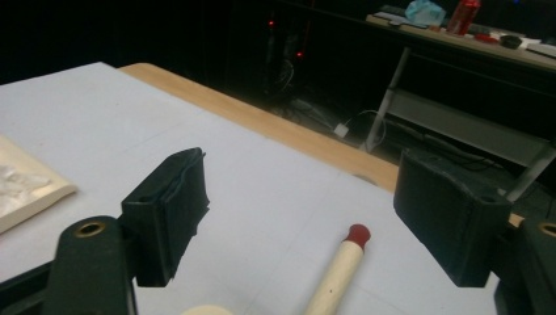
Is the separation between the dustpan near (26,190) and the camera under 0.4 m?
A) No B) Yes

B)

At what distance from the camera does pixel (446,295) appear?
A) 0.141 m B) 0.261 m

B)

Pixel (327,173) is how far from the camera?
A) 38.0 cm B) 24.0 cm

A)

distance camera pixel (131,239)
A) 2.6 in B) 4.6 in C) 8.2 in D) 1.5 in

A)

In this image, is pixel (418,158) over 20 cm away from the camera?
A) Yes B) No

B)

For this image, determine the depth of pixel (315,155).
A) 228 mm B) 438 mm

B)

